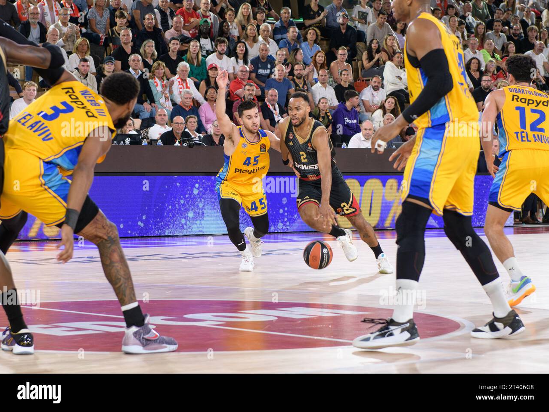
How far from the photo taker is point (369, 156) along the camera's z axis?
14.8m

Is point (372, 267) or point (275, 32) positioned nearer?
point (372, 267)

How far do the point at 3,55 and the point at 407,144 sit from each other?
251cm

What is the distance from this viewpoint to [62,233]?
3902 millimetres

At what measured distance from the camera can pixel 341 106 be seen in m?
15.7

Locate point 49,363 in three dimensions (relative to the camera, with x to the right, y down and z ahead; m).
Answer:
(-1.14, 0.80, 3.77)

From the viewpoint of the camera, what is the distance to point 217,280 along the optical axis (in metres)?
7.63

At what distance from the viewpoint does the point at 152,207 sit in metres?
13.1

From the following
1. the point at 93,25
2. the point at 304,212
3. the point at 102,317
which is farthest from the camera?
the point at 93,25

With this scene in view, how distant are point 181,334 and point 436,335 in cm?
157

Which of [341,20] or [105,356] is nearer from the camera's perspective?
[105,356]

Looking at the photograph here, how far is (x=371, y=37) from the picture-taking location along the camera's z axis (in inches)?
742

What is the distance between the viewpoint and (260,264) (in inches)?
366

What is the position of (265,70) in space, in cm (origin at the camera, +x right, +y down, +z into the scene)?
(-19, -288, 1597)

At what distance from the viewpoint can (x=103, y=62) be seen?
1429cm

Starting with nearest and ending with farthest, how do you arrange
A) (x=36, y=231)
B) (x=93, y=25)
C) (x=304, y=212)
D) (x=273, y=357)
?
(x=273, y=357) → (x=304, y=212) → (x=36, y=231) → (x=93, y=25)

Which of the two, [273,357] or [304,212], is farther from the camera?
[304,212]

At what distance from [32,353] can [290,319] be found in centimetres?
183

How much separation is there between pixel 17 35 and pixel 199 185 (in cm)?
825

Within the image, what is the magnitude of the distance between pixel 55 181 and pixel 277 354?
1.56m

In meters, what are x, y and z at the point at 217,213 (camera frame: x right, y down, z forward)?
(-1.07, 0.14, 13.91)

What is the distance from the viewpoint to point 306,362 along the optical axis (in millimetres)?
3777

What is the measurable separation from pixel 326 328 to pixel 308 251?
3186 millimetres
